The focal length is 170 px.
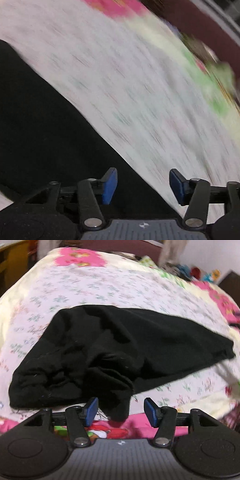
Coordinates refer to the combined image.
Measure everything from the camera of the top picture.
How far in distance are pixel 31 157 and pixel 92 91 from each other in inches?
8.09

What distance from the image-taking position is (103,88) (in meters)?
0.409

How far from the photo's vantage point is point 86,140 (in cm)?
28.7

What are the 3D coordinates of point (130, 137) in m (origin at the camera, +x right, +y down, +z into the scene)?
(0.023, 0.039, 0.371)

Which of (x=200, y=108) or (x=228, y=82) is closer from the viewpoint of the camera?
(x=200, y=108)

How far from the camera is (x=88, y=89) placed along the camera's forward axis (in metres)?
0.383

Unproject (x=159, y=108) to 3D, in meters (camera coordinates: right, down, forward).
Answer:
(0.111, -0.033, 0.481)

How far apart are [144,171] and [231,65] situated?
1908mm

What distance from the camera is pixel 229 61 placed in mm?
1608

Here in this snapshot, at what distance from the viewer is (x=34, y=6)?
1.492 feet

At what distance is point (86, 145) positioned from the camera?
0.283 m

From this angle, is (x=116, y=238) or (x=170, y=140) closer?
(x=116, y=238)

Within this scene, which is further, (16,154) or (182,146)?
(182,146)

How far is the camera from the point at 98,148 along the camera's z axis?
29.1 centimetres

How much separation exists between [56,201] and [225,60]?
210.8cm

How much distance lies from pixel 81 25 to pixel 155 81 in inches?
12.42

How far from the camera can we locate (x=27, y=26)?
387 millimetres
